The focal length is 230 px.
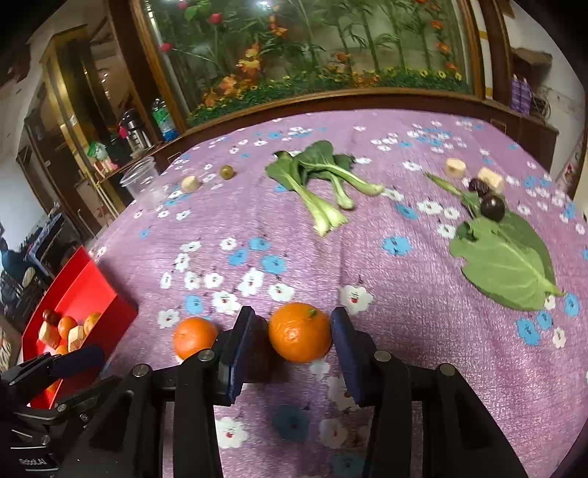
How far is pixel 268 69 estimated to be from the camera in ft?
2.96

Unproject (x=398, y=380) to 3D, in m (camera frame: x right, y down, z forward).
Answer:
(0.036, 0.043, 0.061)

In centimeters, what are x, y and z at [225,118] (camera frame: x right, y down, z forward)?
(-37.0, -76.6, 107.8)

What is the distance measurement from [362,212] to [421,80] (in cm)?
118.6

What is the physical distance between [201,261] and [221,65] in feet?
4.26

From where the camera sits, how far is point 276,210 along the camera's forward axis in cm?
23.6

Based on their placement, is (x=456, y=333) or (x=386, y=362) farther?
(x=456, y=333)

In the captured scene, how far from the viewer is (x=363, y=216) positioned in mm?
198

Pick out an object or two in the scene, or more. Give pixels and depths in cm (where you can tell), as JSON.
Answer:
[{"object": "small green fruit", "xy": [227, 172], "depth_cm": 33.3}, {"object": "large green leaf", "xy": [507, 265]}, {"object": "dark plum", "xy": [493, 208]}]

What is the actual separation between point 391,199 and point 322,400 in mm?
188

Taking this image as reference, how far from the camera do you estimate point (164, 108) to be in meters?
1.03

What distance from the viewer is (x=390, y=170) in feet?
0.82

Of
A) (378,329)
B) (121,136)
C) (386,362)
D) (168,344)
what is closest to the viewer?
(386,362)

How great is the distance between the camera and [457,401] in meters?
0.05

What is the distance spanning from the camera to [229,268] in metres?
0.20

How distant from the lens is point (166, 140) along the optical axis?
1193 mm

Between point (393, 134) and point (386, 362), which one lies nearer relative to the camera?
point (386, 362)

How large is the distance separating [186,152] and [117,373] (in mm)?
601
